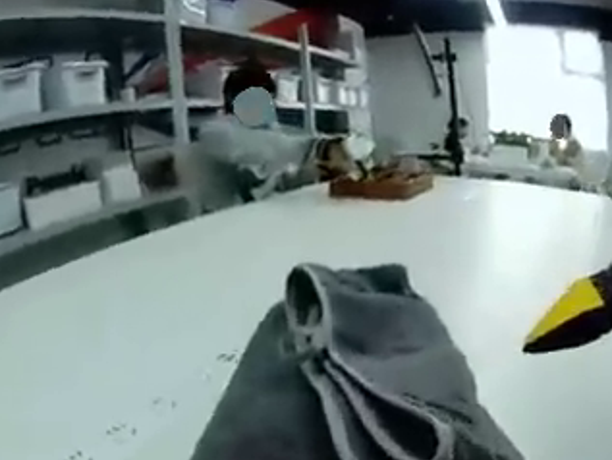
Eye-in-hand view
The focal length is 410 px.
Operator: Identify whichever of the surface at (566, 122) and the surface at (112, 97) lies farther from the camera. Return JSON.
Robot: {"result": "surface at (566, 122)"}
Operator: Identify whichever of the surface at (56, 252) and the surface at (126, 115) lies farther from the camera. Return JSON.
Robot: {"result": "surface at (126, 115)"}
Operator: Identify whichever of the surface at (526, 422) and the surface at (396, 433) lies farther from the camera. Return JSON.
Robot: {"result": "surface at (526, 422)"}
Operator: Between the surface at (566, 122) and the surface at (56, 252), how far is it, in centimeters? A rough figure will do. Return JSON.
Robot: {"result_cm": 482}
Operator: Report the depth value at the surface at (603, 439). [centimeters] A rough figure will do. Return JSON.
Robot: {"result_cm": 21}
Operator: How much is the distance from the surface at (603, 439) to the surface at (112, 97), in centimeters? A rough figure will do. Return JSON.
Robot: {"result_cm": 306}
